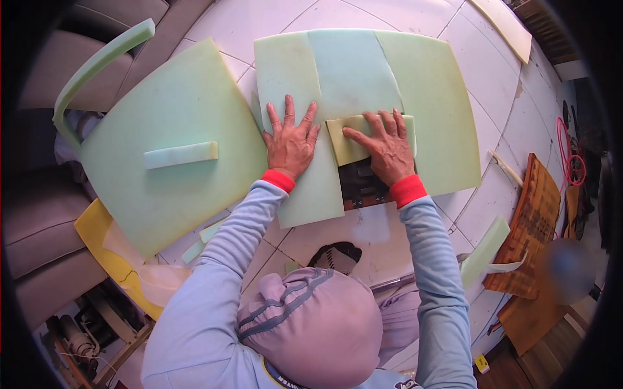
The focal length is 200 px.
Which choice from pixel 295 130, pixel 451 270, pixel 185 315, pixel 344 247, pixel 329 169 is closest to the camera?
pixel 185 315

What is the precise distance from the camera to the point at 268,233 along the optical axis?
0.582 metres

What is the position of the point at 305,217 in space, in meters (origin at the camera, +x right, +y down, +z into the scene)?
(-0.008, 0.035, 0.438)

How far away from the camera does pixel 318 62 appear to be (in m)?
0.382

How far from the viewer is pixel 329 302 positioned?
0.562 ft

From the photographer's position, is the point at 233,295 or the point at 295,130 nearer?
the point at 233,295

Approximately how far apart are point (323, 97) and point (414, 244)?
1.168 ft

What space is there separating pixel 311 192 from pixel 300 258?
23.9cm

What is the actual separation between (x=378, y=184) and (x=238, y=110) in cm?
42.5

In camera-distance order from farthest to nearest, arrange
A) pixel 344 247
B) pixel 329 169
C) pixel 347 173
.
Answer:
pixel 344 247 → pixel 347 173 → pixel 329 169

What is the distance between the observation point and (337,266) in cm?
52.9

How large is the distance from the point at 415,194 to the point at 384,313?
0.335m

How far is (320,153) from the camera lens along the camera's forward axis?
41.7cm

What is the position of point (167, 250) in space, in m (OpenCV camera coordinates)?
(-0.577, 0.199, 0.653)

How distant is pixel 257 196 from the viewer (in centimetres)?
36.6

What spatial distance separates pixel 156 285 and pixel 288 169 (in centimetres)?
81.3

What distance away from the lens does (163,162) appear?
46.4cm

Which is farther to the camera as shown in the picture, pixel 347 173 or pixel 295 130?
pixel 347 173

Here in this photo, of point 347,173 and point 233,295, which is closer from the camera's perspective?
point 233,295

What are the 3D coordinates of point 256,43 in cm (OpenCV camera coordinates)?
(-13.3, -40.7, 38.0)

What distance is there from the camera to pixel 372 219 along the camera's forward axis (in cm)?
53.8

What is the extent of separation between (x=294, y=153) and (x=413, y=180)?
233 millimetres

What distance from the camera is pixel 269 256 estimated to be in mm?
584
